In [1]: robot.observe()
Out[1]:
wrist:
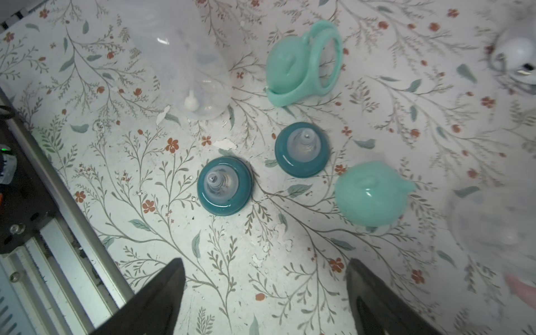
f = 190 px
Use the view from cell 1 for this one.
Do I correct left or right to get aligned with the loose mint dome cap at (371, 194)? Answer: right
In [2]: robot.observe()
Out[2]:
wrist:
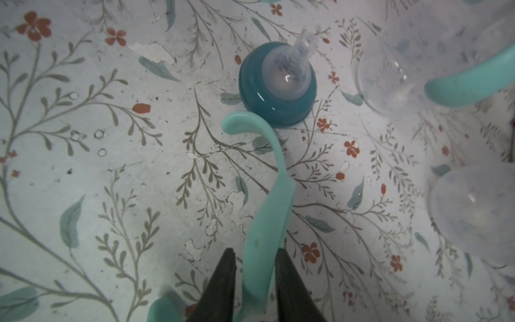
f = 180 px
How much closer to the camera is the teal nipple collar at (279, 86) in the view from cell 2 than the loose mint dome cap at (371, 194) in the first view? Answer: 5.1 cm
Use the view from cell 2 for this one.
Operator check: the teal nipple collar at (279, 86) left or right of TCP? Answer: right
